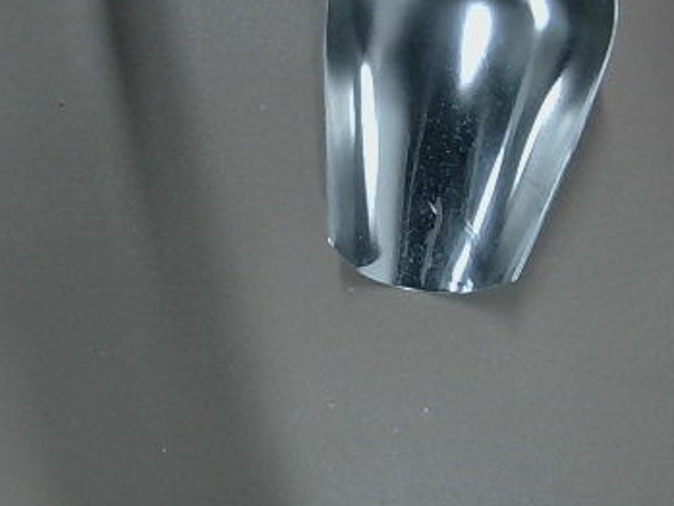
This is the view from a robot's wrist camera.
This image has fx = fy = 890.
Let me know the depth of the metal scoop at (468, 118). Use inches. Tell me briefly. Answer: 12.3 inches or so.
What's the distance to pixel (393, 2) from the camera position, in inches? Tell me briefly. Answer: Close to 12.2 inches.
Checking: how far is pixel (391, 105) from my camera right now, in inches? Answer in a sentence. Answer: It's 12.4 inches away.
what is distance of pixel (464, 416) to the camera
Use inches. Tell me briefly. Answer: Roughly 13.5 inches from the viewpoint.
